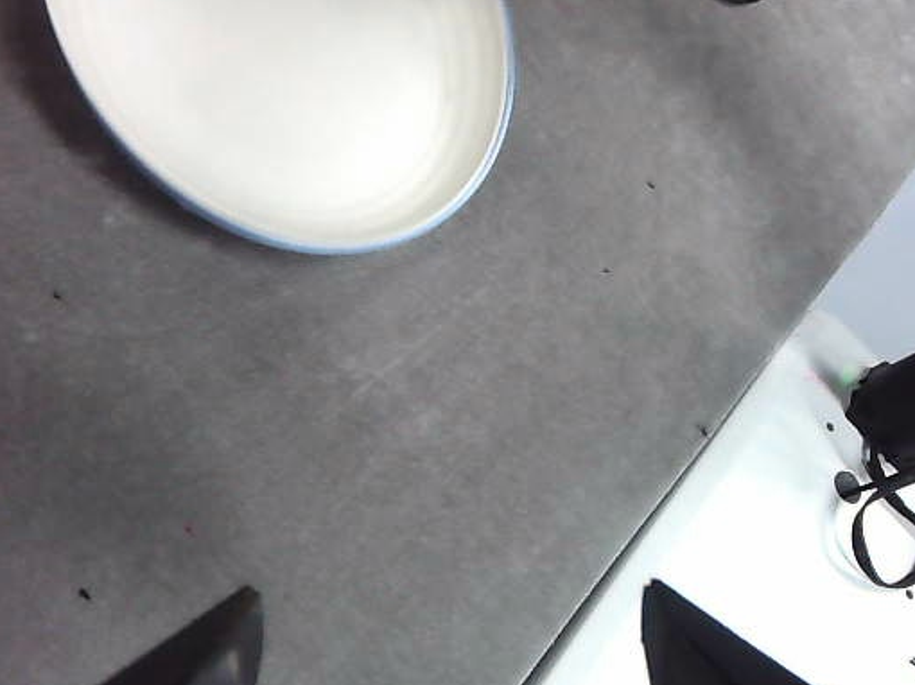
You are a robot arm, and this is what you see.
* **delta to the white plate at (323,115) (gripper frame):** 6.7 centimeters to the left; 6.7 centimeters up; 33.5 centimeters forward
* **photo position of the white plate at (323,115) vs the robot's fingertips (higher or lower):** higher
